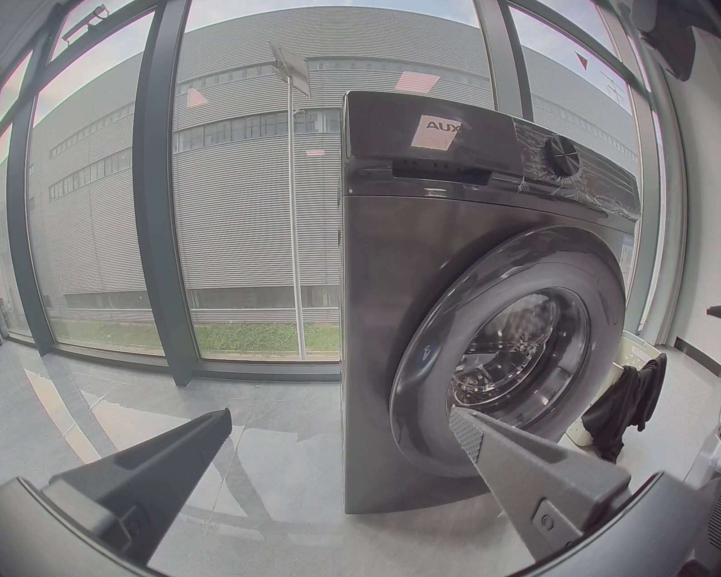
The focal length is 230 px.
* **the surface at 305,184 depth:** 81.5 cm
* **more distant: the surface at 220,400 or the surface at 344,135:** The surface at 220,400
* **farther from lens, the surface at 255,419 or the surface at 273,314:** The surface at 273,314
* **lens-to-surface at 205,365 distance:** 93.7 cm
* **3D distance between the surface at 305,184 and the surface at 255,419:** 90.0 cm
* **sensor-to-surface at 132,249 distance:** 77.5 cm
